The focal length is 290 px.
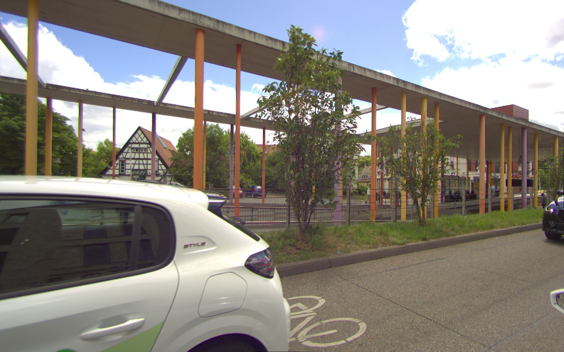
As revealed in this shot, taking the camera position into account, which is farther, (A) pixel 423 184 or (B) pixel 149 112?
(B) pixel 149 112

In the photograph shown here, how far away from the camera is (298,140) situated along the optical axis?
18.3 feet

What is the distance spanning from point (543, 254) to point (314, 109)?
5502 mm

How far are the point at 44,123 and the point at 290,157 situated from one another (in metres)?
18.3

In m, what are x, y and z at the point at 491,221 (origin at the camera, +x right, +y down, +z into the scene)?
(6.27, 1.26, 8.75)

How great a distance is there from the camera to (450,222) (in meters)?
8.17

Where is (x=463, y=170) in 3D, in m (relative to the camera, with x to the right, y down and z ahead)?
(30.15, -1.27, 48.65)

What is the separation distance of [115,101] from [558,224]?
21.3 m

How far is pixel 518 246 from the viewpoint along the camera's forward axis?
21.4 ft

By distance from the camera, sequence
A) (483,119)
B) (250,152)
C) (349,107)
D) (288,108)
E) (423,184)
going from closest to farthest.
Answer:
(349,107) → (288,108) → (423,184) → (483,119) → (250,152)

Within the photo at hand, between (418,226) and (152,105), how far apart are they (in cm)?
1782

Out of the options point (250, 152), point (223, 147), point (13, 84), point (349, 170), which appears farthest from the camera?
point (250, 152)

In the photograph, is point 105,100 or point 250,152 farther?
point 250,152

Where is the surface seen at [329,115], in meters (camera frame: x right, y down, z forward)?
(0.89, -1.18, 5.68)

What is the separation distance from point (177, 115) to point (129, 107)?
3.18 m

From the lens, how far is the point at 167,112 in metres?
20.9

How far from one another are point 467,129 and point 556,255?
20278 millimetres

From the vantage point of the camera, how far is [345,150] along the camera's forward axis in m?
5.60

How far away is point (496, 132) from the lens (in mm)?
24202

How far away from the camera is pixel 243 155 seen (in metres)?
56.9

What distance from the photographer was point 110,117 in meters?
19.0

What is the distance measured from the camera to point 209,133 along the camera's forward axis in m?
28.6
